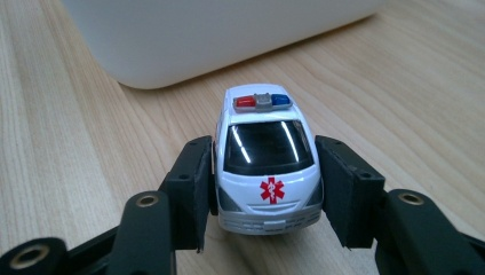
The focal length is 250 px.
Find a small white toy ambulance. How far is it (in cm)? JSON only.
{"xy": [265, 149], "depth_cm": 8.0}
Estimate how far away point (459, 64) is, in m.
0.190
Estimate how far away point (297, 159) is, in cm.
7.9
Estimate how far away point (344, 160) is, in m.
0.077
